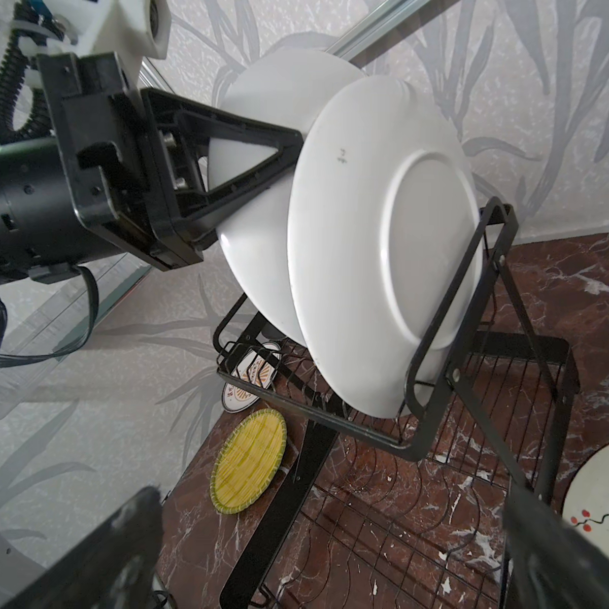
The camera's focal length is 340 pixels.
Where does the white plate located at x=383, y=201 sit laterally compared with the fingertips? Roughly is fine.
3 cm to the right.

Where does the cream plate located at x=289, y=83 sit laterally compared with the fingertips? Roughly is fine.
3 cm to the left.

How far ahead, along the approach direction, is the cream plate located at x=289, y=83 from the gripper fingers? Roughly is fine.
17 cm.

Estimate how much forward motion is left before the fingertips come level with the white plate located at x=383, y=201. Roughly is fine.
12 cm.

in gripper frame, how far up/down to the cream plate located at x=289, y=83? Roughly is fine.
11 cm up.

